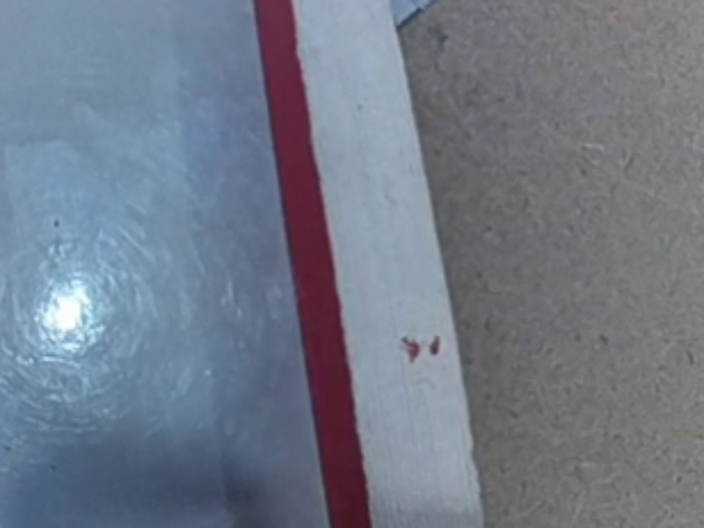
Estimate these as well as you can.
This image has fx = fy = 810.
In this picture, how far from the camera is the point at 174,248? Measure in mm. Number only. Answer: 116
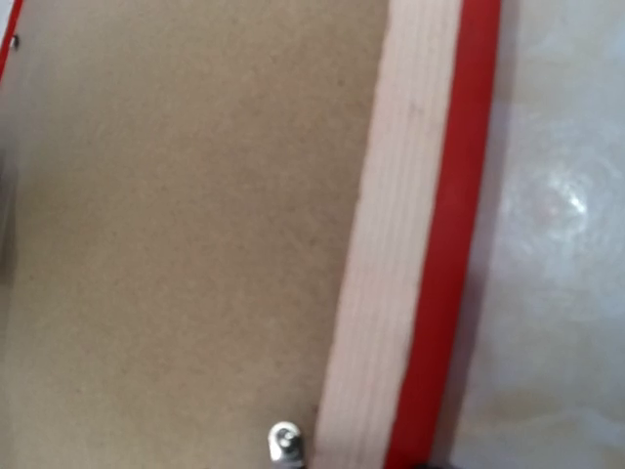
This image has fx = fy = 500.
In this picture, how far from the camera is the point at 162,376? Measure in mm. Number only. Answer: 129
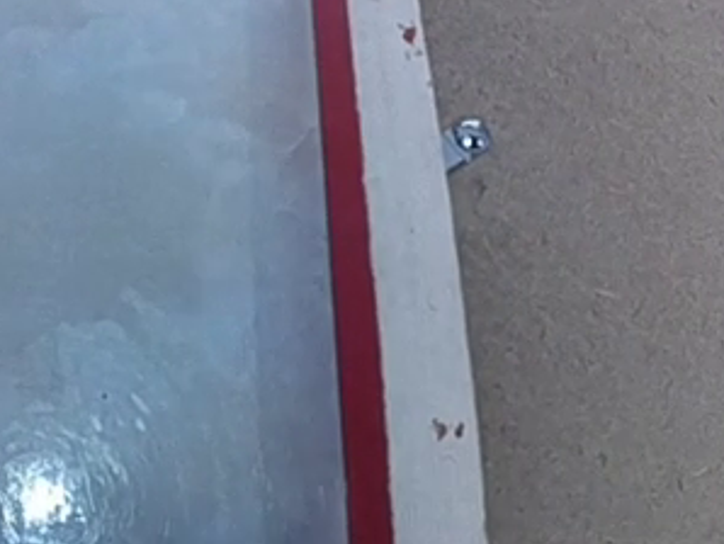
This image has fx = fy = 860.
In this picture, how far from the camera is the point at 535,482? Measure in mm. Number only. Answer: 144
